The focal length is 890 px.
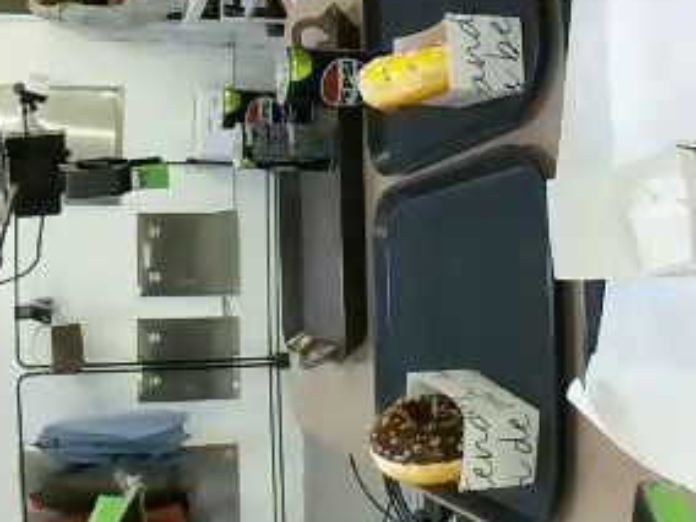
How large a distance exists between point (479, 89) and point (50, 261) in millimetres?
3132

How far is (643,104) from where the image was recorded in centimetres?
42.8

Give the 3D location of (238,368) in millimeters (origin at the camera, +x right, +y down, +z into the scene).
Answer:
(-447, 441, 3598)

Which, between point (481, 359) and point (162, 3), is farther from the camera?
point (162, 3)

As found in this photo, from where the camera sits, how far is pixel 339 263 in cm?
92.4

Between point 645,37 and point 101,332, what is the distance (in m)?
3.277

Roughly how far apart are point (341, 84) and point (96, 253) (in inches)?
108.18

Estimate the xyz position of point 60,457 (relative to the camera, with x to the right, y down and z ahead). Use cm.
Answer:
(-115.4, 78.4, 337.1)

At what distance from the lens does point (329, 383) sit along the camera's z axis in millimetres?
1002

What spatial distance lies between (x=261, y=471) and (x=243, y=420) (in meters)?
0.234

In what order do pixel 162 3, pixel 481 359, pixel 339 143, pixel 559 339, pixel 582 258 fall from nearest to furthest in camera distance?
pixel 582 258 < pixel 559 339 < pixel 481 359 < pixel 339 143 < pixel 162 3

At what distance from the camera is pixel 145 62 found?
3.548 m

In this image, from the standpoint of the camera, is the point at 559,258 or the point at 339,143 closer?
the point at 559,258

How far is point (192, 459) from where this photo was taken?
354.2cm

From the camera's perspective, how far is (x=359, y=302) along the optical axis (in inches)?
35.35

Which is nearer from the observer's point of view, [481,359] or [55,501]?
[481,359]

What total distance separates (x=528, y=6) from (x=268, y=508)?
10.892ft

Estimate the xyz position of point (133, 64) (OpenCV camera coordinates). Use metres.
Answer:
(-0.888, -0.809, 3.539)

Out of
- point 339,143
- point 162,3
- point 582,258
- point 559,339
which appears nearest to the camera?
point 582,258

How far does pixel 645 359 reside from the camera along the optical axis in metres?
0.423

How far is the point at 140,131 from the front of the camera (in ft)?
11.609

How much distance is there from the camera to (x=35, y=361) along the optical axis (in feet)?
11.104

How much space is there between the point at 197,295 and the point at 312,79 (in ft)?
8.712
